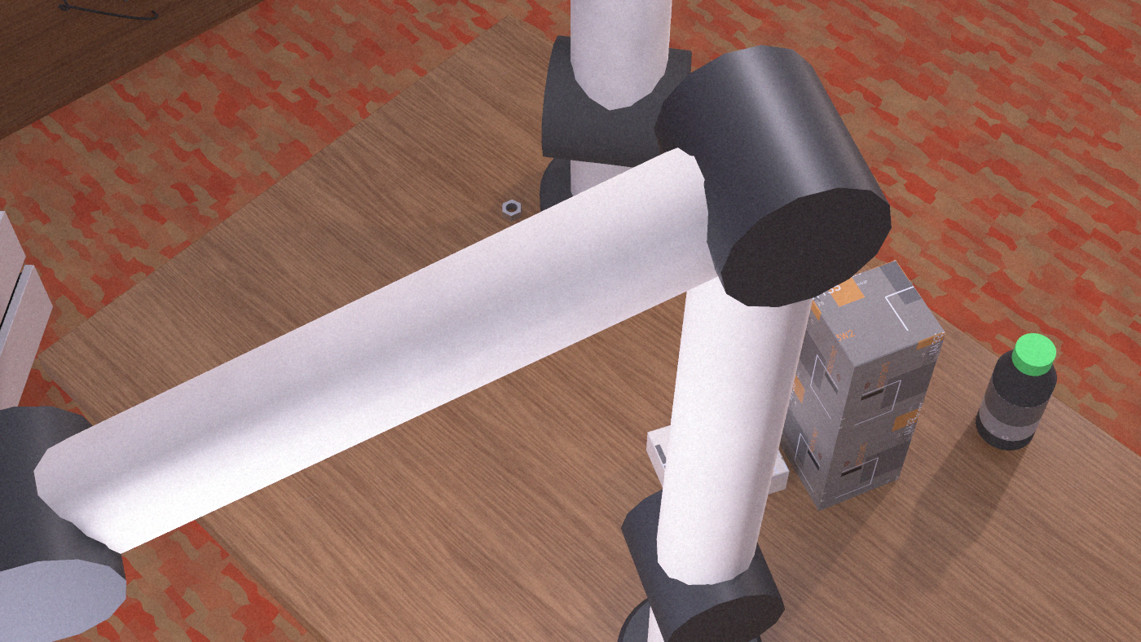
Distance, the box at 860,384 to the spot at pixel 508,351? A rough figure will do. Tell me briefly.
Looks like 0.5 m.
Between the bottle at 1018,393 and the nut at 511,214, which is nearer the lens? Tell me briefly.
Closer: the bottle
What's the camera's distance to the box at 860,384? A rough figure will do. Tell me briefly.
Looks like 1.1 m.
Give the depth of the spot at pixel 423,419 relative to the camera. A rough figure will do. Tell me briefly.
The depth is 1.3 m.
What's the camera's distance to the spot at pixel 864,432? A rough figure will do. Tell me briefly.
Maybe 1.2 m.
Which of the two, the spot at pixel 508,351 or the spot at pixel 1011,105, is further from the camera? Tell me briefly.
My answer is the spot at pixel 1011,105.
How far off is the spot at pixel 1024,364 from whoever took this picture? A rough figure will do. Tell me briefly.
Maybe 1.2 m.
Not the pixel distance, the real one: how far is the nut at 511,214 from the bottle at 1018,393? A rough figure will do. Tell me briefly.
About 0.5 m, straight-line.
